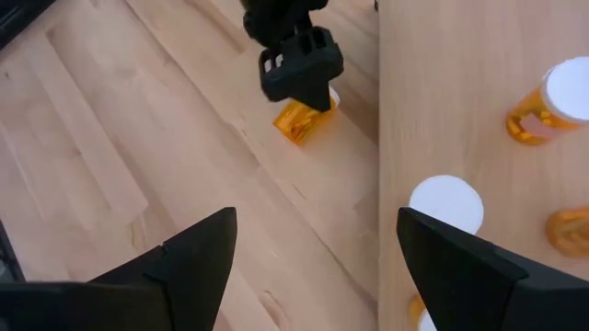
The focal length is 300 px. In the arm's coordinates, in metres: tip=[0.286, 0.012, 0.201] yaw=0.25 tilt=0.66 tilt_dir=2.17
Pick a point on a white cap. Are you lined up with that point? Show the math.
White cap: at (565, 86)
Going straight down, the gripper lands at: (353, 235)
Offset right in the image ≈ 0.148 m
Offset up in the image ≈ 0.091 m
Image right, in the arm's axes = (cos(yaw), sin(yaw)) = (cos(0.25), sin(0.25)) = (0.969, 0.247)
Image up, in the arm's axes = (-sin(yaw), cos(yaw)) = (-0.247, 0.969)
Move = offset right × image right + offset up × image up = 0.148 × (0.969, 0.247) + 0.091 × (-0.247, 0.969) = (0.121, 0.125) m
New position = tip + move = (0.286, 0.012) + (0.121, 0.125) = (0.407, 0.137) m
Distance to move = √(0.121² + 0.125²) = 0.174 m
Lined up (within 0.02 m)? 0.174 ≥ 0.02, so no
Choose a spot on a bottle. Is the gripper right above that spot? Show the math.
Bottle: at (550, 113)
Going straight down, the gripper lands at: (353, 235)
Offset right in the image ≈ 0.142 m
Offset up in the image ≈ 0.077 m
Image right, in the arm's axes = (cos(yaw), sin(yaw)) = (cos(0.25), sin(0.25)) = (0.969, 0.247)
Image up, in the arm's axes = (-sin(yaw), cos(yaw)) = (-0.247, 0.969)
Move = offset right × image right + offset up × image up = 0.142 × (0.969, 0.247) + 0.077 × (-0.247, 0.969) = (0.119, 0.110) m
New position = tip + move = (0.286, 0.012) + (0.119, 0.110) = (0.405, 0.122) m
Distance to move = √(0.119² + 0.110²) = 0.162 m
Lined up (within 0.02 m)? 0.162 ≥ 0.02, so no
